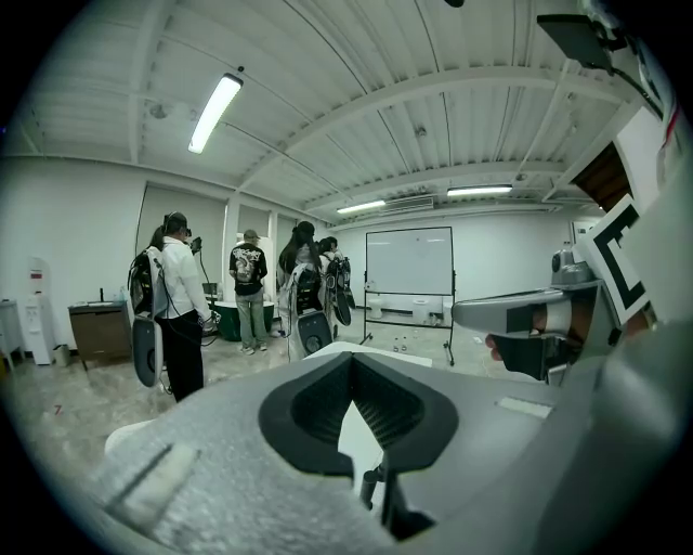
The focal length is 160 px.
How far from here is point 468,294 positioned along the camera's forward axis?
3.187 meters

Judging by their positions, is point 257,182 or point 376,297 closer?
point 257,182

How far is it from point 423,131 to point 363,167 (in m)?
1.121

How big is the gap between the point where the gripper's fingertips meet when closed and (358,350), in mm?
1105

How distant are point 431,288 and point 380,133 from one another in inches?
79.65

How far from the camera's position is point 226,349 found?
1.867 m

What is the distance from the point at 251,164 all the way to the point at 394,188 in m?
2.421

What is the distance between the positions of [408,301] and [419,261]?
1.993 meters

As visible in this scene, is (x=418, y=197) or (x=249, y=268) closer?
(x=249, y=268)

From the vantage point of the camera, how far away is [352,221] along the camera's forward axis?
445.6 centimetres

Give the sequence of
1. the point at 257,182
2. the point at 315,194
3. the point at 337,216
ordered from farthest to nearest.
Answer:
the point at 337,216 > the point at 315,194 > the point at 257,182

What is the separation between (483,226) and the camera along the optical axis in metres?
2.978

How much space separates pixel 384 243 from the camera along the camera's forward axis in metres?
2.180

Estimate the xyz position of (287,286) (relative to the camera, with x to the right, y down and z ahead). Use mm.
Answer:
(-512, 105, 1305)

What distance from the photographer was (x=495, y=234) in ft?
9.336

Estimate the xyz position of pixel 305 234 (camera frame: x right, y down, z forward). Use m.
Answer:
(-0.368, -0.335, 1.342)

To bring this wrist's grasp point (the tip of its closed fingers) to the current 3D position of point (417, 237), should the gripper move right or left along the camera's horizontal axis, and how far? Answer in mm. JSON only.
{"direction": "right", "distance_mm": 868}

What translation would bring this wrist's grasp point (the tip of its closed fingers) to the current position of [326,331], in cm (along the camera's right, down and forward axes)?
(-21.3, 46.3, 131.3)

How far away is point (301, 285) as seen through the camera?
4.286 ft

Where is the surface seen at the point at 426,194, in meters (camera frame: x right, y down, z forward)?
(1.548, -1.605, 2.931)

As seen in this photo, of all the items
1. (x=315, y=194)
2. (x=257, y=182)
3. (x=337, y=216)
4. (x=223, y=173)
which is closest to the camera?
(x=223, y=173)

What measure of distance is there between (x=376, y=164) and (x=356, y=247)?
8.016 ft

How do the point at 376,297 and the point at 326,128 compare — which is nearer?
the point at 326,128

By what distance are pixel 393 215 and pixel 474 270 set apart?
7.394ft

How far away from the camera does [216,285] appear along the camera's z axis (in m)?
2.499

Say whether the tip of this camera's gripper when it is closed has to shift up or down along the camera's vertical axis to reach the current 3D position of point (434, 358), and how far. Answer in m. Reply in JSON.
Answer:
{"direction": "down", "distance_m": 0.984}

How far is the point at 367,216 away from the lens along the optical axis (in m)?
4.143
